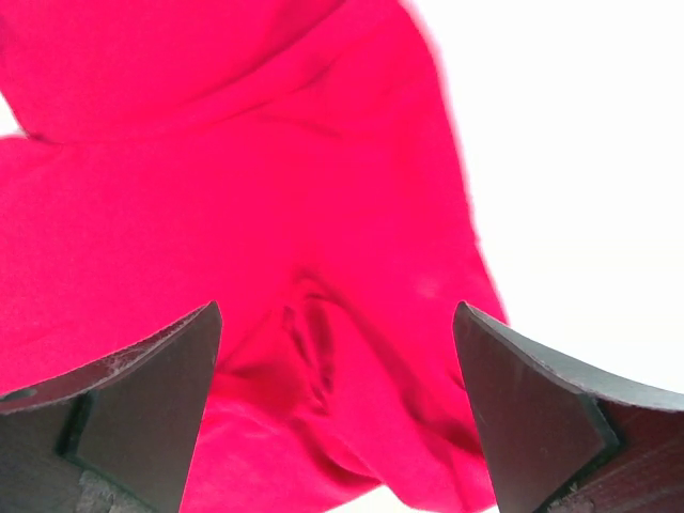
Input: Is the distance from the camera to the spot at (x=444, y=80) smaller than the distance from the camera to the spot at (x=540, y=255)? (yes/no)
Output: Yes.
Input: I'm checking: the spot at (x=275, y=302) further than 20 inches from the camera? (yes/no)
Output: No.
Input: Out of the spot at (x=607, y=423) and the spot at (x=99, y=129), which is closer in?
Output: The spot at (x=607, y=423).
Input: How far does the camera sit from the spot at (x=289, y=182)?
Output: 9.3 inches.
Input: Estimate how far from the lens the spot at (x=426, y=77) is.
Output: 9.2 inches.
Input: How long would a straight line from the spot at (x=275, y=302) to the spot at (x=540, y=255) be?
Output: 6.9 inches.
